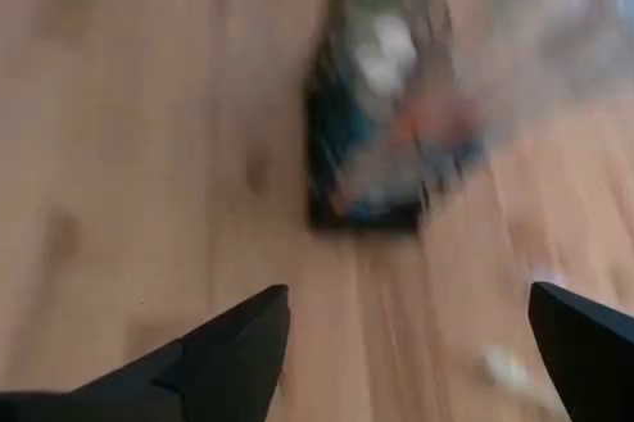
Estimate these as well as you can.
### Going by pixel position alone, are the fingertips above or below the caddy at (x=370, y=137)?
In the shot, the fingertips are below the caddy at (x=370, y=137).

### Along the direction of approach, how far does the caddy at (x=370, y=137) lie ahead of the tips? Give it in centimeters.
Around 12.3 cm to go.

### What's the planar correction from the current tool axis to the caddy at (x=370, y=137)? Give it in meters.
The gripper should go 0.015 m left and 0.023 m up.

